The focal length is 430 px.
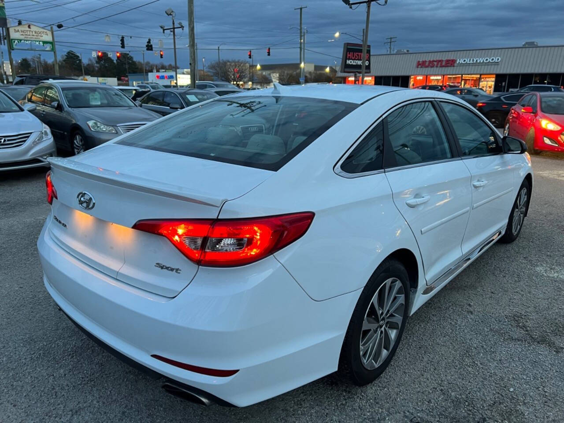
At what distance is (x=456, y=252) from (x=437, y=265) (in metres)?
0.35

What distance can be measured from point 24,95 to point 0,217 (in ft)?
31.0

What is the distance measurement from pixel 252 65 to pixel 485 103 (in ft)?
211

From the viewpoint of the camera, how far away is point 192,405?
90.6 inches

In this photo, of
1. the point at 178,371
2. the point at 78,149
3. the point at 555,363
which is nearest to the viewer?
the point at 178,371

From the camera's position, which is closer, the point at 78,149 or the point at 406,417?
the point at 406,417

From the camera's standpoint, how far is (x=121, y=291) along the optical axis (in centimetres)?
191

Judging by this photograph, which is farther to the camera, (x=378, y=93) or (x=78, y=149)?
(x=78, y=149)

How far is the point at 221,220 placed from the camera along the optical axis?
170 cm

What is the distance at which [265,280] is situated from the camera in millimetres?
1713

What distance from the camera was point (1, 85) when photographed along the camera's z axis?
14711 millimetres

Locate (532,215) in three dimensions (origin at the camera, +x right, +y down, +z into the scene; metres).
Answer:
(3.37, 0.06, 5.86)

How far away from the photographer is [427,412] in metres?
2.27

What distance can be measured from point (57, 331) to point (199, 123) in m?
1.68

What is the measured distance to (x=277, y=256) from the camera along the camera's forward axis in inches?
68.5

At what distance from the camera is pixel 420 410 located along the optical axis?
2279 millimetres

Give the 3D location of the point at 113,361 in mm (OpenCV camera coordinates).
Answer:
(-1012, 904, 2615)

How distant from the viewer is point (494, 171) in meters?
3.59

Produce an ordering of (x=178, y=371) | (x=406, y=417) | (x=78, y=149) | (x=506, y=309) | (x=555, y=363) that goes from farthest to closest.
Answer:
(x=78, y=149)
(x=506, y=309)
(x=555, y=363)
(x=406, y=417)
(x=178, y=371)

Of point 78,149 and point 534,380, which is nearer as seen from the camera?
point 534,380

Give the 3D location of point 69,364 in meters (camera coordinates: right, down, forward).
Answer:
(-1.26, 0.91, 2.59)

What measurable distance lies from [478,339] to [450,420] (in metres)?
0.89

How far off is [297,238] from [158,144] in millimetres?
1241
